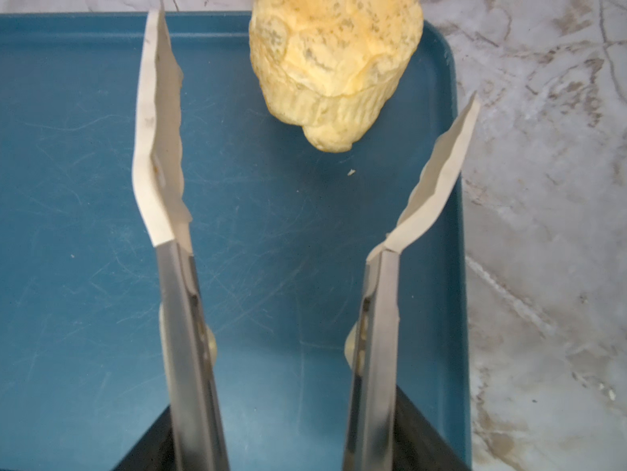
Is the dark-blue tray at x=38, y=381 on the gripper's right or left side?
Left.
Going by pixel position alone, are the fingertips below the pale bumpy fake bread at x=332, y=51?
Yes.
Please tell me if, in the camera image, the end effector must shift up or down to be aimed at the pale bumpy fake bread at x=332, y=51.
Up.
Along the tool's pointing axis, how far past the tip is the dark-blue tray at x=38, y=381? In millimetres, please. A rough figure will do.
~42 millimetres.
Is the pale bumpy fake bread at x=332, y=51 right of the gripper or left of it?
Right.
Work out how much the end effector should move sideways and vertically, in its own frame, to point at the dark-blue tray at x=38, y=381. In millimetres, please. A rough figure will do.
142 millimetres left; 50 millimetres down.
